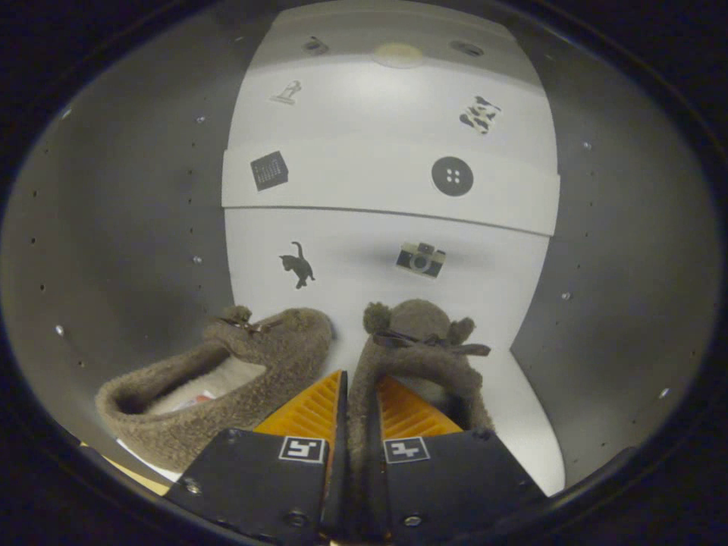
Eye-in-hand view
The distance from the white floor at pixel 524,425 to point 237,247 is 35.0 cm.
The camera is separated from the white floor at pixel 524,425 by 14.2 cm.
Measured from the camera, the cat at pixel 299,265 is 24.1 cm away.
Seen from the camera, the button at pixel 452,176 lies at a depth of 19.2 cm.
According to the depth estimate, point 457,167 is 18.9 cm from the camera.
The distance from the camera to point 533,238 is 19.9 cm.
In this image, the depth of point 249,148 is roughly 20.4 cm.
